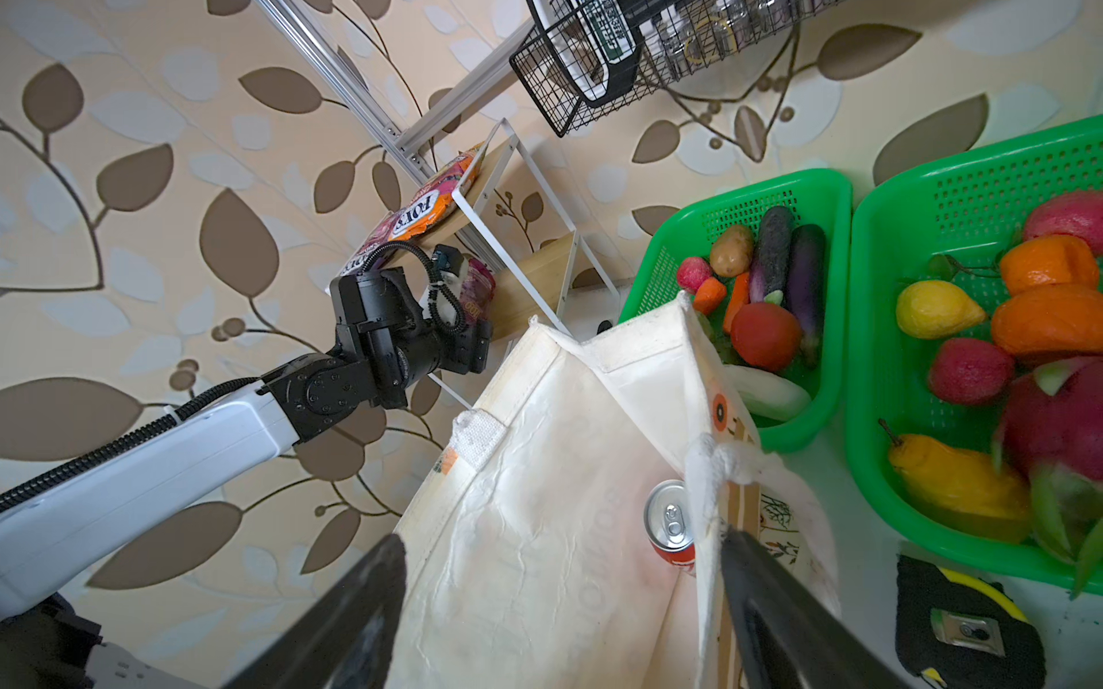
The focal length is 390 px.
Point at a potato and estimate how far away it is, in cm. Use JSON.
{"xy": [733, 250], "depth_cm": 53.6}
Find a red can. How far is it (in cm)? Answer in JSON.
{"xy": [668, 500], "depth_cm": 33.7}
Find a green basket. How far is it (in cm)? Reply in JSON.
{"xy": [817, 192], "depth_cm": 49.3}
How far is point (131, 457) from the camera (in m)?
0.27
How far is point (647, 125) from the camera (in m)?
0.55
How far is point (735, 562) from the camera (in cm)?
7.5
